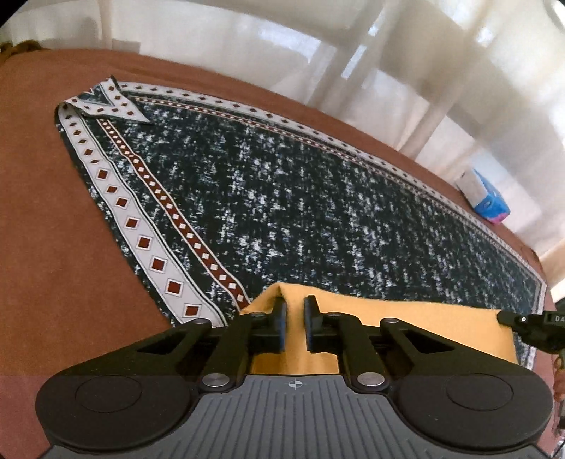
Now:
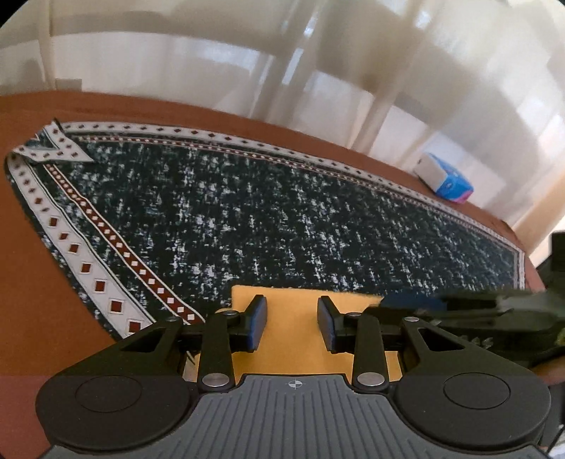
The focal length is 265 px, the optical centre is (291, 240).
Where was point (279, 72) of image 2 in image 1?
[340, 65]
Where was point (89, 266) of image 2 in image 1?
[136, 221]
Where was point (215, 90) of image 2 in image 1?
[276, 72]
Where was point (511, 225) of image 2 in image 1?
[539, 255]
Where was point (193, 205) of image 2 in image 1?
[246, 179]
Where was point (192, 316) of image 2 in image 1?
[234, 285]
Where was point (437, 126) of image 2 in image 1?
[484, 143]
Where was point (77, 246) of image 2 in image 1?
[125, 201]
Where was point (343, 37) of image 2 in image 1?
[407, 41]
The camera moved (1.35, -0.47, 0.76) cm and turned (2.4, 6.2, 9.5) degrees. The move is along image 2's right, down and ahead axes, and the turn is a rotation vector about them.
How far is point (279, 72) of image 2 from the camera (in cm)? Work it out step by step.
Match in image 1: (340, 65)
Lens distortion: too large to triangulate
Depth ~ 35.1 cm
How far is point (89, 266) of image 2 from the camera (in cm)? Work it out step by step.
Match in image 1: (136, 221)
Lens distortion: too large to triangulate
Depth ~ 14.9 cm
